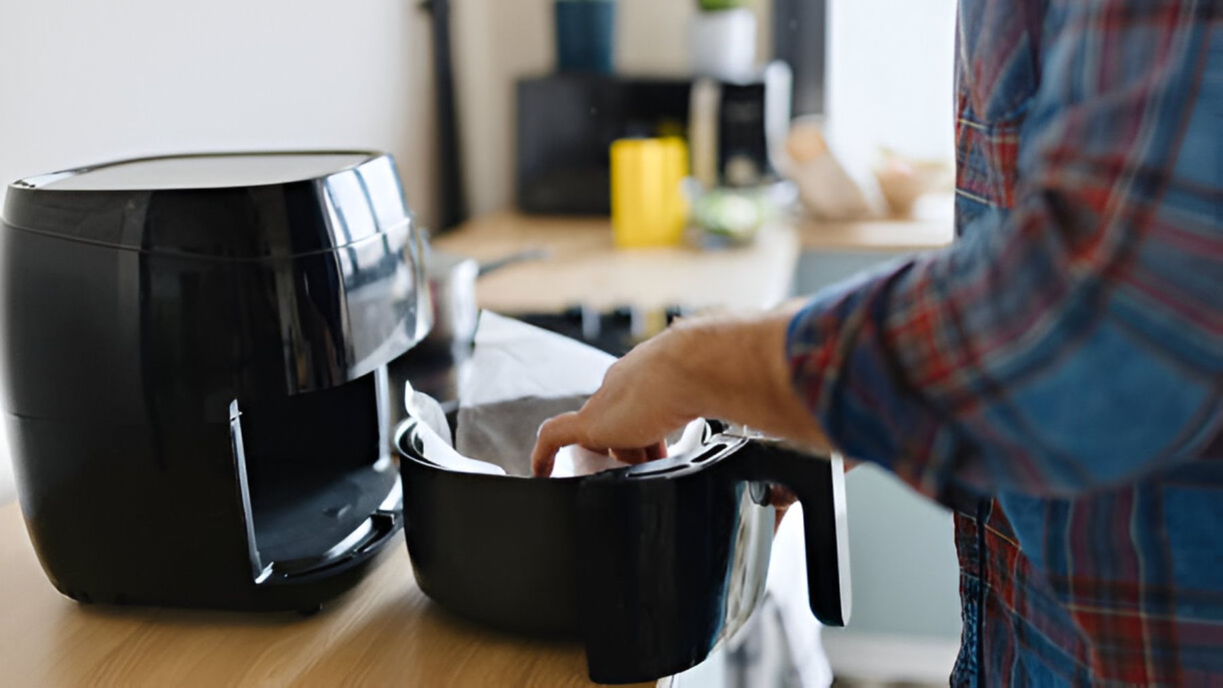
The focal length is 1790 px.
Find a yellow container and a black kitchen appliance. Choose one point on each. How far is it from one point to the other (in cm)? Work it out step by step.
Yellow container: at (648, 191), depth ≈ 277.3 cm
Black kitchen appliance: at (642, 111), depth ≈ 296.9 cm
Gap in the image plane ≈ 14.9 cm
Depth gap = 296.9 - 277.3 = 19.6 cm
Distance = √(gap in the image plane² + depth gap²) = √(14.9² + 19.6²) = 24.6 cm
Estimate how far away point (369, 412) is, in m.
1.714
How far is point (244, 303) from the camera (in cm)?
155.4
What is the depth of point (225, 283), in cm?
155.1
